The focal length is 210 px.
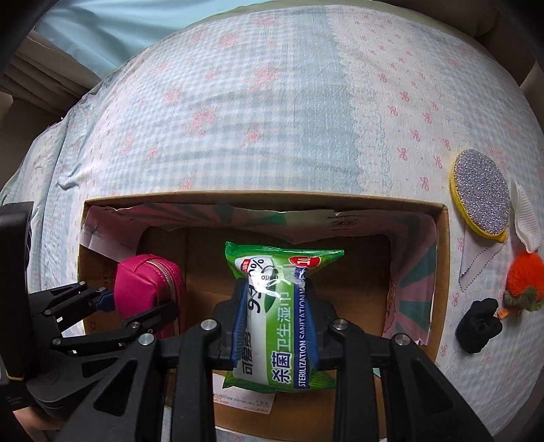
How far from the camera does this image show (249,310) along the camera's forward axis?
0.100m

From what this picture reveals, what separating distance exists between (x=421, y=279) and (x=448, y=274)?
0.98 inches

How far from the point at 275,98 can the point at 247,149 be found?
80mm

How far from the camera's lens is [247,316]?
0.099 metres

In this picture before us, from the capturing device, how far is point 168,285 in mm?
150

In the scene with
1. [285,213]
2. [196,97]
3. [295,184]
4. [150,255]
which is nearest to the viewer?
[285,213]

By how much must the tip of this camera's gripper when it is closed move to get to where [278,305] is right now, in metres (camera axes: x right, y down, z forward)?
(0.002, 0.000, -0.031)

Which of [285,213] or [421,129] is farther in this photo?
[421,129]

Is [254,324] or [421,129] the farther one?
[421,129]

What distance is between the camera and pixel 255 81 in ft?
0.763

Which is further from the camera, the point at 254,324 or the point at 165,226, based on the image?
the point at 165,226

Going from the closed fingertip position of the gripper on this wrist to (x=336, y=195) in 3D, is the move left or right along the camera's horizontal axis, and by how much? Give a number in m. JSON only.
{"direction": "right", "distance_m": 0.032}

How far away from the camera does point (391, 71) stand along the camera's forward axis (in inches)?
7.35

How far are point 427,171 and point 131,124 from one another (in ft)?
1.545

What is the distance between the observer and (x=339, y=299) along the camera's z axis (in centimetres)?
18.0

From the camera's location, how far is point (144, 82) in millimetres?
308

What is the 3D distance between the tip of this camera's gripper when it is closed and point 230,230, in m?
0.098

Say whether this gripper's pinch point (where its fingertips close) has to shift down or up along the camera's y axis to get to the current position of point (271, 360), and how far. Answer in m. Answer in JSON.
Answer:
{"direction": "down", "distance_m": 0.028}

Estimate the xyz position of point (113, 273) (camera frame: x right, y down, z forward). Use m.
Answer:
(-0.188, 0.050, 0.190)

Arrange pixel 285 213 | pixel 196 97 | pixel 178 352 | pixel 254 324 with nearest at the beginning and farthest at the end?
pixel 178 352
pixel 254 324
pixel 285 213
pixel 196 97

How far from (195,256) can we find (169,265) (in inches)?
2.30

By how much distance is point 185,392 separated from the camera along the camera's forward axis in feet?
0.146

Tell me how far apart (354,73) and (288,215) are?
23.7 centimetres

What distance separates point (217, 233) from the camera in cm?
21.3

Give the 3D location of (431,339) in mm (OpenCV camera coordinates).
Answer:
(94, 63, 83)

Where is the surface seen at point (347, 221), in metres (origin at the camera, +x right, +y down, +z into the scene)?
(0.050, -0.007, 0.131)

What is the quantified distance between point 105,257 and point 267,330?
8.16 inches
